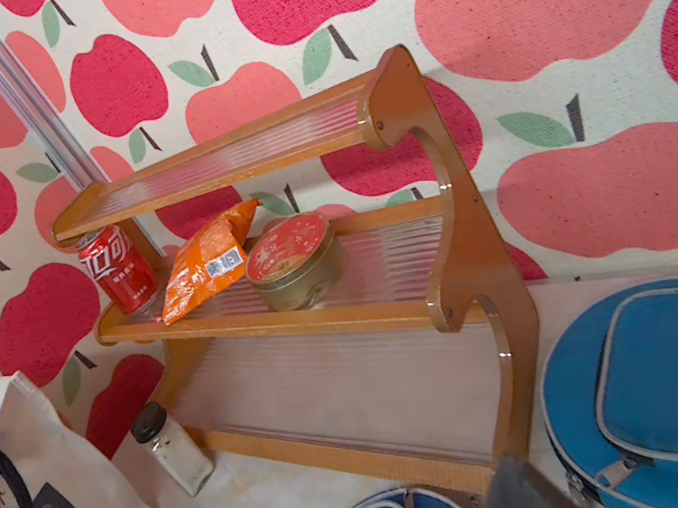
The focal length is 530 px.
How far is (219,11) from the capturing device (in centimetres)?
57.6

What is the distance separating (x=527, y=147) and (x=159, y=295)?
18.72 inches

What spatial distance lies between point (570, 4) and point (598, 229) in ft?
0.73

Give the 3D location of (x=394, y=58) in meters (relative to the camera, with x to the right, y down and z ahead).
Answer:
(0.041, -0.146, 0.427)

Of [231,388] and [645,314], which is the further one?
[231,388]

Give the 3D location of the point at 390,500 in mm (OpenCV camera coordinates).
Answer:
(36, 195, 505)

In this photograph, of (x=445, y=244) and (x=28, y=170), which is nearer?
(x=445, y=244)

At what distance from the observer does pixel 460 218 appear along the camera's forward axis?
47.9 cm

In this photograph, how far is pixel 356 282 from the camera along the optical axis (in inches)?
20.78

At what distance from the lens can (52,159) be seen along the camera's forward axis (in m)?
0.80

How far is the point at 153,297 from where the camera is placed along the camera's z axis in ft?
2.29

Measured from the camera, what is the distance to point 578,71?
1.678 feet

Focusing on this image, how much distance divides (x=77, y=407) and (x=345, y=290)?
538 millimetres

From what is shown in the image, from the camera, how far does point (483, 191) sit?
624 millimetres

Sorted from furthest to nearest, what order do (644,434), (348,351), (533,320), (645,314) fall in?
(348,351) > (533,320) > (645,314) > (644,434)

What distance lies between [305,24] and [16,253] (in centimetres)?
54.5

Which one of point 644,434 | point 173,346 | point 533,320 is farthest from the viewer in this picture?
point 173,346

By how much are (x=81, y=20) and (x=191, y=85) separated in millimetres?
184

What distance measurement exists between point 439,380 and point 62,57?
2.127 ft

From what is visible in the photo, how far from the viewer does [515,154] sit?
58.2 cm

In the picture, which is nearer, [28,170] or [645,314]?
[645,314]

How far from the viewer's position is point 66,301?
0.80 m

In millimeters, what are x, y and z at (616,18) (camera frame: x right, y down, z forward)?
(220, -183, 475)
